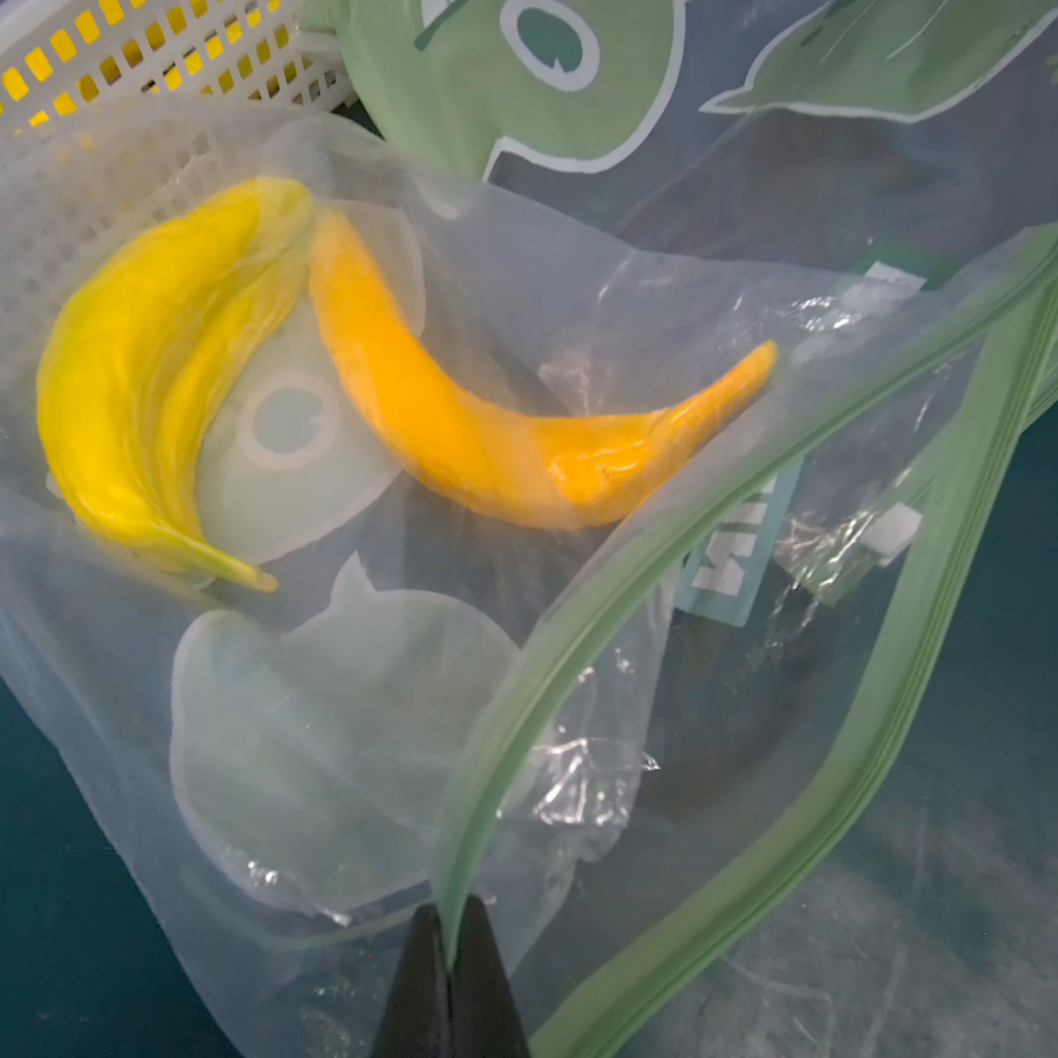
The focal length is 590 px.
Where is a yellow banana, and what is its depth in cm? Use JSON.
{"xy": [131, 324], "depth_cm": 18.6}
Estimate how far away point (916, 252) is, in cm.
18.7
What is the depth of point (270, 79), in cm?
25.1
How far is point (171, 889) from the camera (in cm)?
16.6
